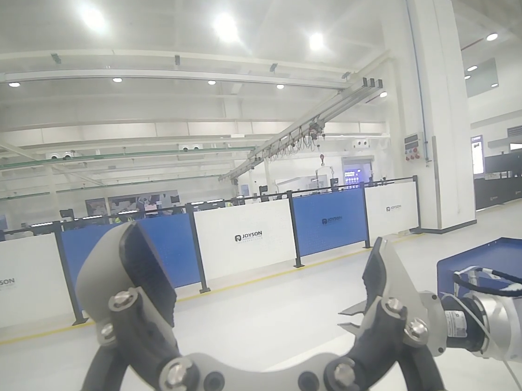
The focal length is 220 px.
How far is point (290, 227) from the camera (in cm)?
345.5
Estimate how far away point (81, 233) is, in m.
2.442
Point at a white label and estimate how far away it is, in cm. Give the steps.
Location: (456, 320)
Edge pixels: (454, 310), (458, 337)
Size in the image = sqrt((458 - 454)**2 + (337 - 310)**2) = 27 px
Physical size ~ 3.1 cm
Distance = focal length * physical size / size in the image = 220 * 3.1 / 27 = 25.3 cm
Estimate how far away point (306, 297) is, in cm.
245.7
